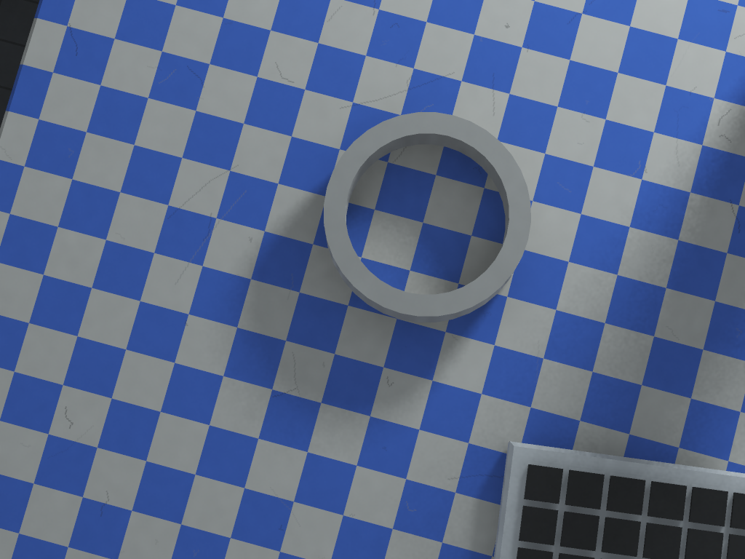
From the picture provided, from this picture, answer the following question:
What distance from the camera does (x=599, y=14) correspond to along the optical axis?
2.886ft

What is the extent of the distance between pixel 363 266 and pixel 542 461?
122 mm

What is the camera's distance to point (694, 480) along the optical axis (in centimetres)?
83.4

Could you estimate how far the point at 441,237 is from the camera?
2.836ft

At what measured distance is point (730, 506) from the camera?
0.833 metres

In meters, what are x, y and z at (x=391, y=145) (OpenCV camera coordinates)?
(0.009, -0.063, 0.856)

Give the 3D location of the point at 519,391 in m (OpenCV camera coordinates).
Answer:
(0.069, 0.053, 0.854)

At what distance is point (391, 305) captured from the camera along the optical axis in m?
0.835

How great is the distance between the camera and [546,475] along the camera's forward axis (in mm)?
832

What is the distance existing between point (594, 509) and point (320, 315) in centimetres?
15.6

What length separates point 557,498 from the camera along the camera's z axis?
83.0cm

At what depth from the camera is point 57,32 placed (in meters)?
0.878

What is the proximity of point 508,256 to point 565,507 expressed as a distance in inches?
4.65

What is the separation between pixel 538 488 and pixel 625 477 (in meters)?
0.040

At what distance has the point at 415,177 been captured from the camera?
868mm

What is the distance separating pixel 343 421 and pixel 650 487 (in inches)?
5.72

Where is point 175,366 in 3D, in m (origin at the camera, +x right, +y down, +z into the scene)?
(-0.093, 0.041, 0.856)

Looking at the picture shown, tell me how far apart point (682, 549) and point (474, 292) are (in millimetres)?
151
